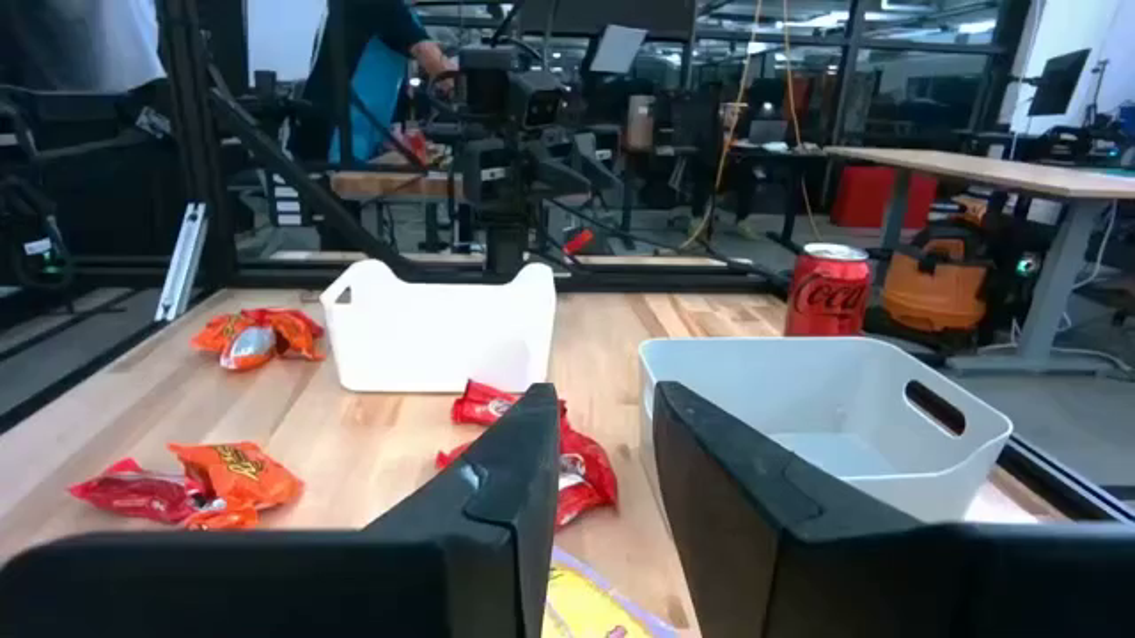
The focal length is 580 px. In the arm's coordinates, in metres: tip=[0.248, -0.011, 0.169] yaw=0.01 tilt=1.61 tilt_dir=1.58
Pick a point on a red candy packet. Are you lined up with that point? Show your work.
Red candy packet: at (135, 493)
Spot straight below the gripper: below the picture
Gap right in the picture ≈ -0.251 m
Gap up in the picture ≈ 0.185 m
Picture right, in the arm's axes = (cos(yaw), sin(yaw)) = (cos(0.01), sin(0.01)) = (1.000, 0.010)
Picture up, in the arm's axes = (-sin(yaw), cos(yaw)) = (-0.010, 1.000)
Move = gap right × picture right + gap up × picture up = -0.251 × (1.000, 0.010) + 0.185 × (-0.010, 1.000) = (-0.253, 0.182) m
Target = tip + move = (0.248, -0.011) + (-0.253, 0.182) = (-0.005, 0.171) m
Distance to move = √((-0.253)² + 0.182²) = 0.312 m
Lined up (within 0.02 m)? 0.312 ≥ 0.02, so no
